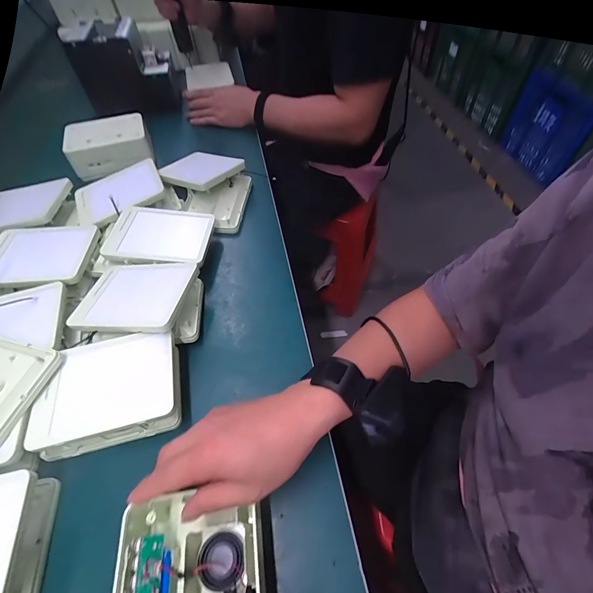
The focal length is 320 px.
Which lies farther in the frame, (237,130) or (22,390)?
(237,130)

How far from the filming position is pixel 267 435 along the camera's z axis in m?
0.25

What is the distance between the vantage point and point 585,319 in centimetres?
20.8

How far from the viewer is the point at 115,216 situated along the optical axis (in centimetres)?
48.3

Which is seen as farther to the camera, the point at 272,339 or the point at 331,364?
the point at 272,339

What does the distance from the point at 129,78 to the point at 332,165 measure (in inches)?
18.64

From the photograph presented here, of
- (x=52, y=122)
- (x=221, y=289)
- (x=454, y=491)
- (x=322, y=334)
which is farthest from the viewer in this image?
(x=322, y=334)

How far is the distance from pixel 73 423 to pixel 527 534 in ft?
1.30

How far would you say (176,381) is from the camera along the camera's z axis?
36.4 centimetres

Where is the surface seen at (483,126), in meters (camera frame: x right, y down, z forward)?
(0.988, -0.899, 1.696)

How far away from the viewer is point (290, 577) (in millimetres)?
269

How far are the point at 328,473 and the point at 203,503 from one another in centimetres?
11.9

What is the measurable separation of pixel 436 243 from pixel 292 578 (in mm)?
1606

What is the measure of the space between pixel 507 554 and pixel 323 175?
2.510 ft

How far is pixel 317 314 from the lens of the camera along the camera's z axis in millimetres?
1216

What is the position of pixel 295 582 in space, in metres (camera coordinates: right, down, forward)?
(-0.001, 0.238, 0.267)

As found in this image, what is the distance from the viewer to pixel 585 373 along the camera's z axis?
0.21 metres

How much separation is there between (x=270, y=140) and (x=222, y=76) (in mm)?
175

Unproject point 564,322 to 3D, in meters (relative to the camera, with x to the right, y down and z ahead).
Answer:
(0.182, 0.018, 0.218)

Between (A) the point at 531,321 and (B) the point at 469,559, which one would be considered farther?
(B) the point at 469,559

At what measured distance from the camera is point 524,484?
25.5 centimetres

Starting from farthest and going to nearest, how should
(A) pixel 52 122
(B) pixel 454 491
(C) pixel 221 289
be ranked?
(A) pixel 52 122 > (C) pixel 221 289 > (B) pixel 454 491

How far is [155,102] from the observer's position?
0.71m
